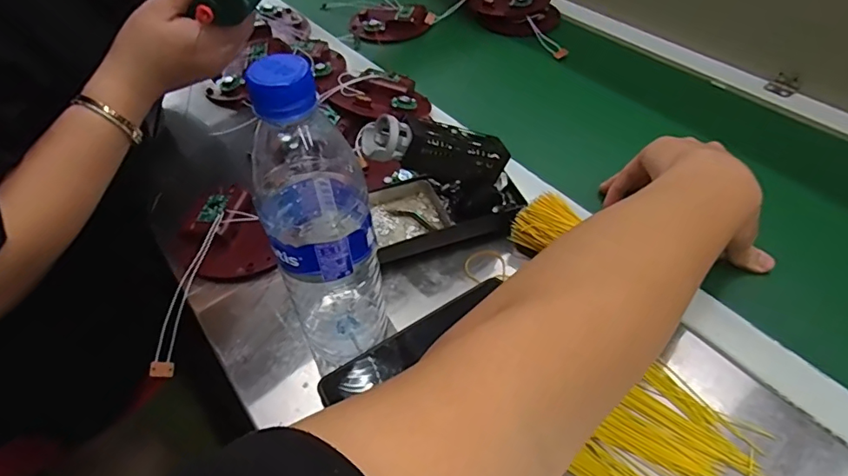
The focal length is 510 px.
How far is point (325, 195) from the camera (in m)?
0.29
